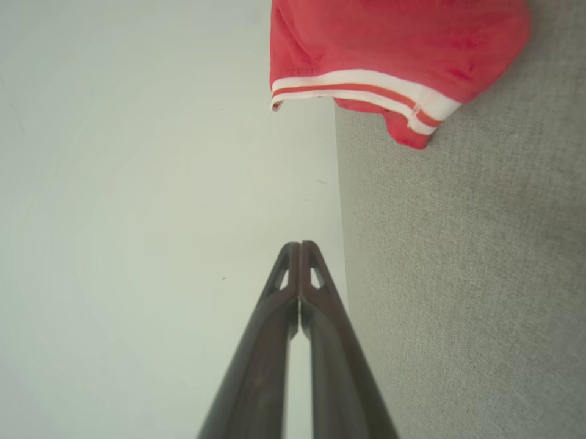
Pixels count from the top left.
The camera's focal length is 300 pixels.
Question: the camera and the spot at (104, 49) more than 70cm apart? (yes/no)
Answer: no

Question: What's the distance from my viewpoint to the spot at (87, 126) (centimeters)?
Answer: Depth: 45.4cm.

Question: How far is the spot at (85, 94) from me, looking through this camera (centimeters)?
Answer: About 43.7cm from the camera.

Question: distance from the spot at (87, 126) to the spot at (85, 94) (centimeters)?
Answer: Roughly 4.6cm in a straight line.

